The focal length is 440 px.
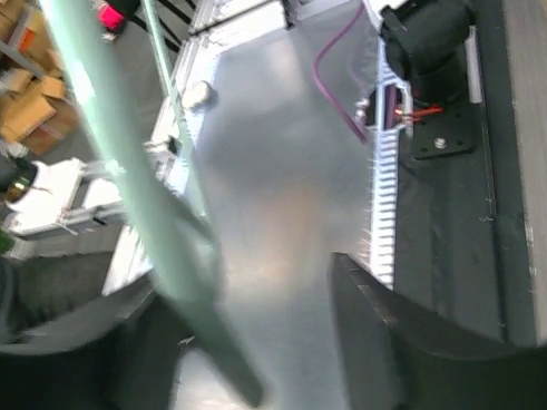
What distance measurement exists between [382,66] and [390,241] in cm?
27.4

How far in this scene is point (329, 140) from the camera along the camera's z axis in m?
0.61

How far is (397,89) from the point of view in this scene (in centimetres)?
59.3

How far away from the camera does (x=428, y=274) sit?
0.45 m

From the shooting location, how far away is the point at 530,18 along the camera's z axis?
533 millimetres

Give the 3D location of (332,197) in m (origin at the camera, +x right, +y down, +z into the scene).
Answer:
(0.076, -0.009, 0.566)

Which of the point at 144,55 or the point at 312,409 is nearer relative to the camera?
the point at 312,409

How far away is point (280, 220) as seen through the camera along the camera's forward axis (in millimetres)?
596

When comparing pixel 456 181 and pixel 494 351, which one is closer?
pixel 494 351

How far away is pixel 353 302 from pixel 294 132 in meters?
0.57

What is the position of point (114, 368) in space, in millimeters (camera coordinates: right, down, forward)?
(-26, 26, 70)

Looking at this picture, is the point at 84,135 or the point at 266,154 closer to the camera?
the point at 266,154

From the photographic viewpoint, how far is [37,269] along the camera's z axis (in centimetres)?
94.4

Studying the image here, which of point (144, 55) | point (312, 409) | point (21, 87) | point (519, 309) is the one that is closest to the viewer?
point (519, 309)

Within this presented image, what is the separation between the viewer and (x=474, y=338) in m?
0.07

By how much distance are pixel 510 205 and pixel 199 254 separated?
0.43 m

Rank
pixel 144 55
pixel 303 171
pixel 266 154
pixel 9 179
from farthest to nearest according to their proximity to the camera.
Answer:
1. pixel 144 55
2. pixel 9 179
3. pixel 266 154
4. pixel 303 171

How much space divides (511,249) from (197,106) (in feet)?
1.97

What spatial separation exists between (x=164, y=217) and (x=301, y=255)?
0.46 m

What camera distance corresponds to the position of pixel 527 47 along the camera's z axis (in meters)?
0.52

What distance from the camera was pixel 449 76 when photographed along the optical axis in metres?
0.50

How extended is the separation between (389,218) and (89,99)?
1.502 feet

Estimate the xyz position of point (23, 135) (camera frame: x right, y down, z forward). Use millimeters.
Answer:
(-1723, -481, 2968)
